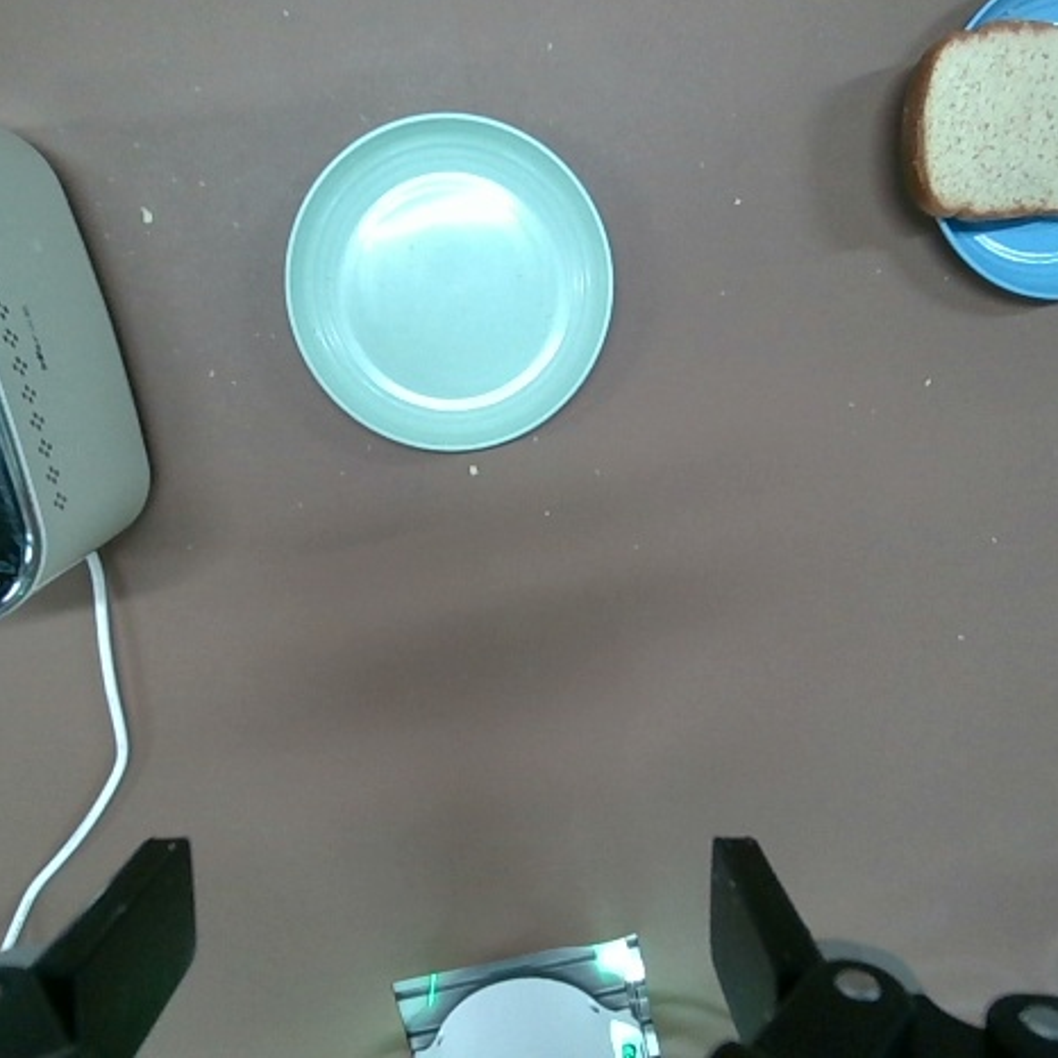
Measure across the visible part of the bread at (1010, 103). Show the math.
Physical span ≈ 10.8 cm
Opposite edges: (1010, 21), (1010, 216)
Span in pixels = 216 − 21 = 195 px
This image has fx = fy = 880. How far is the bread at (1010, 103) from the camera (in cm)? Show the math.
Distance = focal length × physical span / span in pixels = 880 × 10.8 / 195 = 48.7 cm
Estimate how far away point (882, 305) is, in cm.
58.0
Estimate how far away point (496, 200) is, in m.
0.536
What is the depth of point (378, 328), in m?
0.552
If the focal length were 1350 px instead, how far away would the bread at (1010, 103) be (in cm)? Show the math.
Distance = focal length × physical span / span in pixels = 1350 × 10.8 / 195 = 74.8 cm
